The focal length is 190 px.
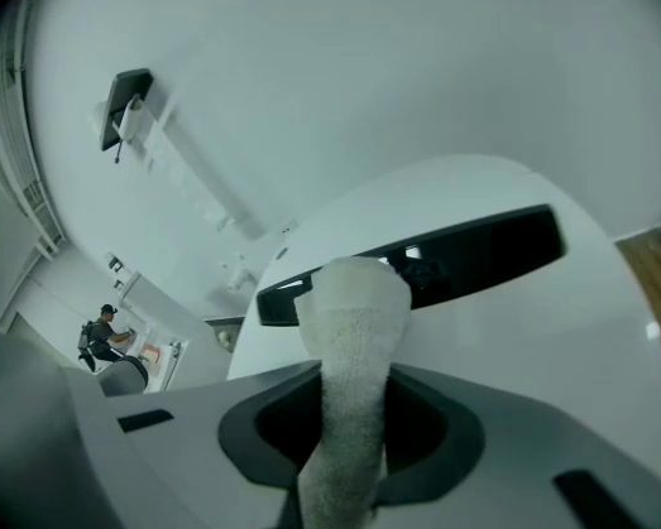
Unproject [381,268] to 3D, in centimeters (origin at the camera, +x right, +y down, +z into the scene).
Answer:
(2.6, 0.2, 9.4)

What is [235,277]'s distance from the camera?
28.49 inches

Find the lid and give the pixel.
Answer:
(540,331)

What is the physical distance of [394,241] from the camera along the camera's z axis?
146 mm

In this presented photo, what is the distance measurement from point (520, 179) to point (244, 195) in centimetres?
55.0

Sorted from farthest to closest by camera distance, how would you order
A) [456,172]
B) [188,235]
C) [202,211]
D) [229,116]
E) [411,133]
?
[188,235] > [202,211] > [229,116] > [411,133] > [456,172]

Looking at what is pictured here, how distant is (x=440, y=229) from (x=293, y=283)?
14.1 cm

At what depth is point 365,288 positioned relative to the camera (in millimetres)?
88

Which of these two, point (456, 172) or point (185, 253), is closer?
point (456, 172)

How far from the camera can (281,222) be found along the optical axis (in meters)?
0.523

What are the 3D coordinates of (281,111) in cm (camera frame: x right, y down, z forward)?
(-10.1, -29.3, 31.2)

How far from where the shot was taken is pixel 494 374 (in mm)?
74

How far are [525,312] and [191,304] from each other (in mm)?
1741

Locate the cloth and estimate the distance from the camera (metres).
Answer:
(350,331), 0.080 metres

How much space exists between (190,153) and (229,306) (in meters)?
0.907

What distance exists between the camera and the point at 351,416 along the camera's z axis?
7.0 cm

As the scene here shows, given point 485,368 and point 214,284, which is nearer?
point 485,368

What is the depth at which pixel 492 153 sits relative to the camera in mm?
254

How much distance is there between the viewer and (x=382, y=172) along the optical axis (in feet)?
1.158
